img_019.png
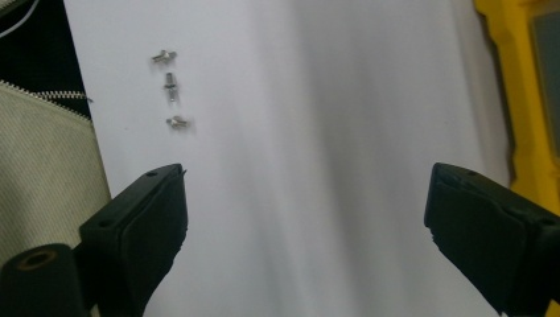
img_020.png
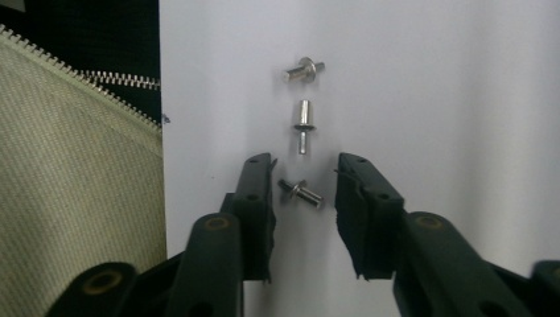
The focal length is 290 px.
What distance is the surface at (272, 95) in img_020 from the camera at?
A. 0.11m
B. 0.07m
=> A.
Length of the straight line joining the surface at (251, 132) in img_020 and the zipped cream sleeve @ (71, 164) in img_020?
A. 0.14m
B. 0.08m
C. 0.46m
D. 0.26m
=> B.
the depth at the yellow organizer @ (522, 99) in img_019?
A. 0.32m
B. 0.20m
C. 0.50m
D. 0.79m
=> B.
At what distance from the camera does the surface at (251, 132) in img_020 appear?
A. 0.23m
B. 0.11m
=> B.
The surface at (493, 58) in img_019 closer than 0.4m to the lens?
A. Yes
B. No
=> A.
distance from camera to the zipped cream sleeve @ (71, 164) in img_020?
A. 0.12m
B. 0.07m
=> A.
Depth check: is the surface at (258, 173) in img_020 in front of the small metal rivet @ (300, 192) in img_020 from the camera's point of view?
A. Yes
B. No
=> A.
